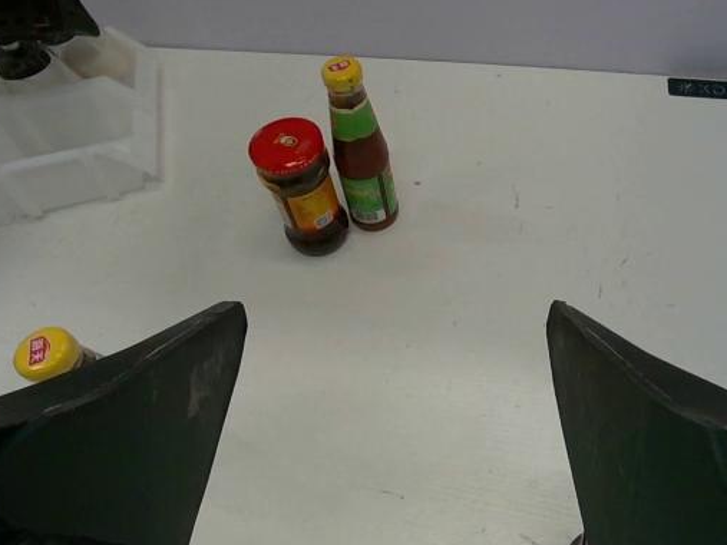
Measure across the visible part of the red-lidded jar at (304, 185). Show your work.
Actual size ≈ 5.6 cm
Opposite edges: (272, 196), (331, 177)
Size in the image = √((331 − 272)² + (196 − 177)²) = 62 px
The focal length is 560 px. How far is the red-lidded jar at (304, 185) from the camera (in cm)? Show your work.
Distance from the camera = focal length × actual size ÷ size in the image = 560 × 5.6 ÷ 62 = 50.6 cm
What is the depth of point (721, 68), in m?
0.675
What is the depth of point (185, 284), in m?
0.578
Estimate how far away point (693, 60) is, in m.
0.674
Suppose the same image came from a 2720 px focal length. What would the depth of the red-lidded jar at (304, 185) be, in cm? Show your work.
Distance from the camera = focal length × actual size ÷ size in the image = 2720 × 5.6 ÷ 62 = 245.7 cm
